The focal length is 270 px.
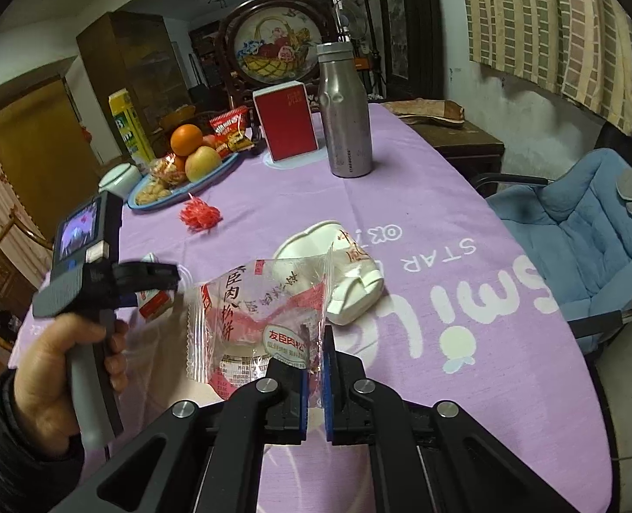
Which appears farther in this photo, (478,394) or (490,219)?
(490,219)

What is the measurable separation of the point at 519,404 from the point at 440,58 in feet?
5.985

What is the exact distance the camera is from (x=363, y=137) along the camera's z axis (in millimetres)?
366

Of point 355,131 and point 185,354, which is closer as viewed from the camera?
point 185,354

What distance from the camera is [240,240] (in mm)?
344

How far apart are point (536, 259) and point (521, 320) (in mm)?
551

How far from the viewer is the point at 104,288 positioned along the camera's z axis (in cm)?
15.0

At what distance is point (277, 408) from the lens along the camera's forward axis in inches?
2.73

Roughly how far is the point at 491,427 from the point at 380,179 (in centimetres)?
34.8

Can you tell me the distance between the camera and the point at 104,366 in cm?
14.7

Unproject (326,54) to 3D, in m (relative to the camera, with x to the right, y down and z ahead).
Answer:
(0.015, -0.274, 0.289)

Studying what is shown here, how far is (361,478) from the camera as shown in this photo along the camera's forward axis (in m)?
0.136

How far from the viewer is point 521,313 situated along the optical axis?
18.6 centimetres

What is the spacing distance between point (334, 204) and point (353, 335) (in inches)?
7.76

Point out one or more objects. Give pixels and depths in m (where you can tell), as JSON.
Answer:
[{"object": "blue padded chair", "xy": [575, 230]}, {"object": "clear red-printed snack wrapper", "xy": [257, 318]}, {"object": "crushed white paper cup", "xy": [339, 269], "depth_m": 0.243}]

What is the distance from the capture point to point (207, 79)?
3608 mm

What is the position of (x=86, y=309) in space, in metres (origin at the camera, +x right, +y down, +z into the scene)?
(-0.179, 0.039, 0.149)

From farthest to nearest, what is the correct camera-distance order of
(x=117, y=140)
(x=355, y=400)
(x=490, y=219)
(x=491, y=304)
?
1. (x=117, y=140)
2. (x=490, y=219)
3. (x=491, y=304)
4. (x=355, y=400)
